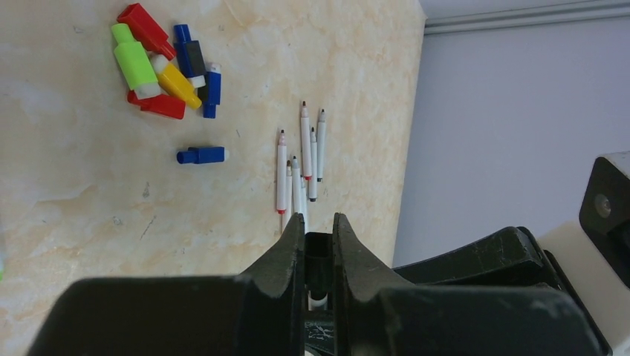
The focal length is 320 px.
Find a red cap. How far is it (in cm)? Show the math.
Position in the image: (147, 31)
Endpoints: (140, 41), (158, 24)
Span in the image = √((158 − 140)² + (41 − 24)²) = 25 px
Real span ≈ 1.5 cm
Depth = focal length × real span ÷ span in the image = 320 × 1.5 ÷ 25 = 19.2 cm
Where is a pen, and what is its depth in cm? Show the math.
Position in the image: (281, 178)
Endpoints: (280, 213), (282, 130)
Span in the image = √((282 − 280)² + (213 − 130)²) = 83 px
Real span ≈ 8.6 cm
Depth = focal length × real span ÷ span in the image = 320 × 8.6 ÷ 83 = 33.2 cm
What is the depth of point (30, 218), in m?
0.161
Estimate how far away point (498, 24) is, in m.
0.687
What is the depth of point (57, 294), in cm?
17.6
